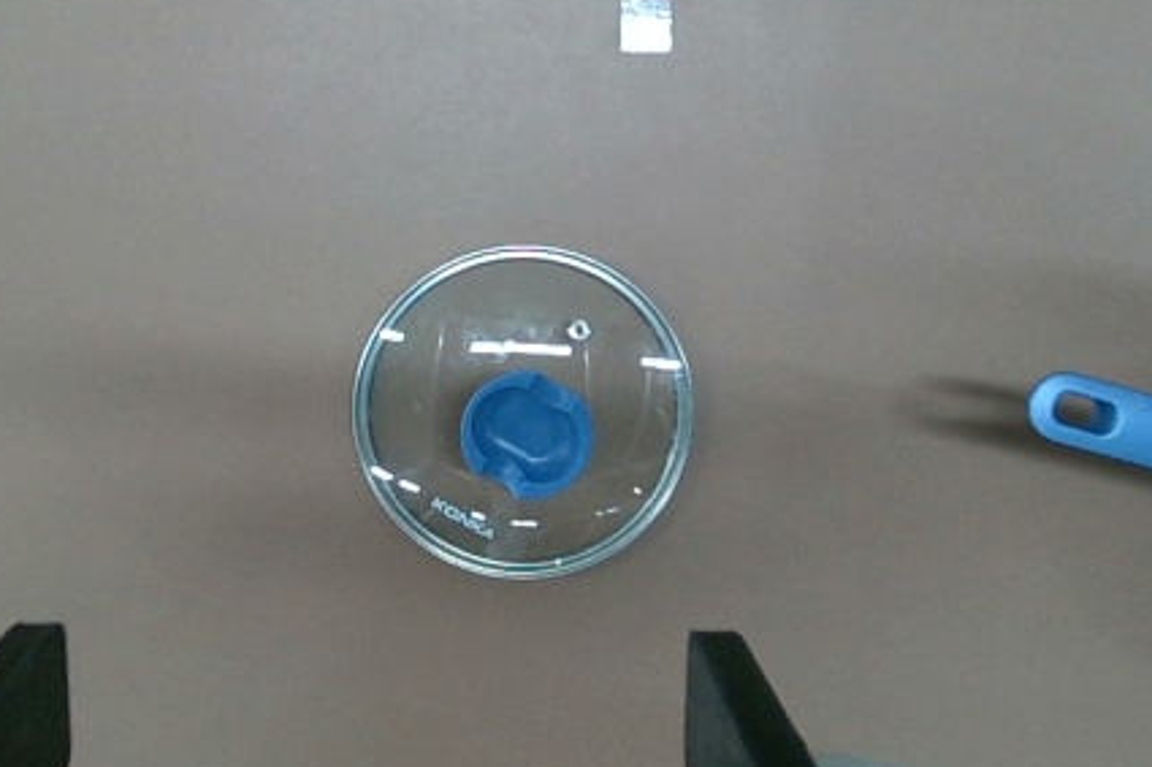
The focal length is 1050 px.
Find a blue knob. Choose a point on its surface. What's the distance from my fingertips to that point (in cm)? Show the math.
Where the fingertips would meet: at (381, 650), depth ≈ 16.4 cm
Blue knob: at (521, 434), depth ≈ 49.1 cm
Ahead = object depth − fingertip depth = 49.1 − 16.4 = 32.7 cm
Right of the fingertips ≈ 4.5 cm
Down from the fingertips ≈ 2.3 cm
Total distance = √(ahead² + right² + down²) = √(32.7² + 4.5² + 2.3²) = 33.1 cm
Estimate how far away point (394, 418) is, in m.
0.542
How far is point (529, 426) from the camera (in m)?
0.491
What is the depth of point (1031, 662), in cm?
54.6
